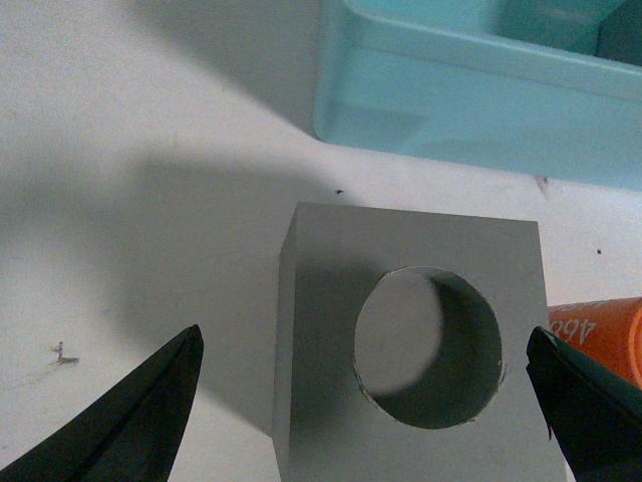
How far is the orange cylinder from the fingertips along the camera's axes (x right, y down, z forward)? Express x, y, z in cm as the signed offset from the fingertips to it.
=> (10.1, 1.0, 5.2)
